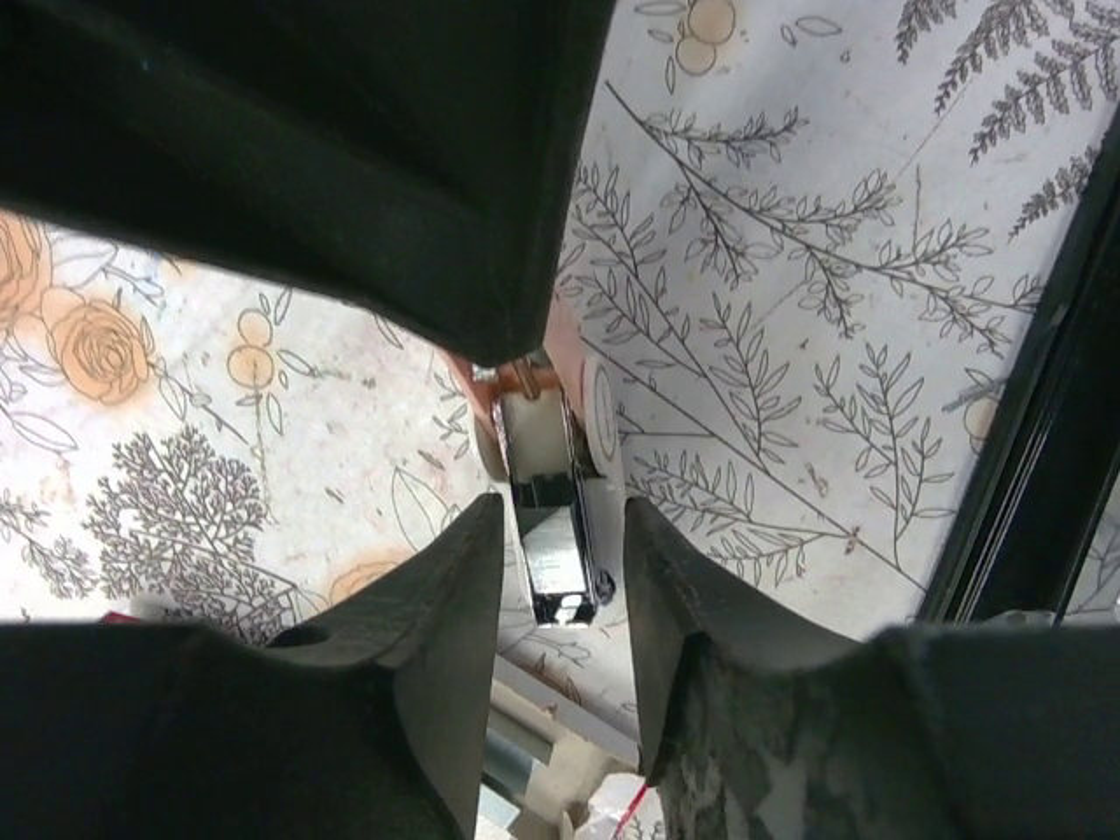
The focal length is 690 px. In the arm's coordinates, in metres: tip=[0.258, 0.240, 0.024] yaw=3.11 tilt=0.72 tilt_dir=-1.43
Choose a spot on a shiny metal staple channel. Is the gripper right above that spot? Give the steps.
Shiny metal staple channel: at (564, 527)
Where the gripper would land: (563, 513)
Error right in the image ≈ 0.000 m
Error up in the image ≈ -0.002 m
Image right, in the arm's axes = (cos(yaw), sin(yaw)) = (cos(3.11), sin(3.11)) = (-1.000, 0.032)
Image up, in the arm's axes = (-sin(yaw), cos(yaw)) = (-0.032, -1.000)
Move = error right · image right + error up · image up = 0.000 · (-1.000, 0.032) + (-0.002) · (-0.032, -1.000) = (0.000, 0.002) m
New position = tip + move = (0.258, 0.240) + (0.000, 0.002) = (0.258, 0.242) m
Length of the move = √(0.000² + 0.002²) = 0.002 m
Lined up (within 0.02 m)? 0.002 < 0.02, so yes
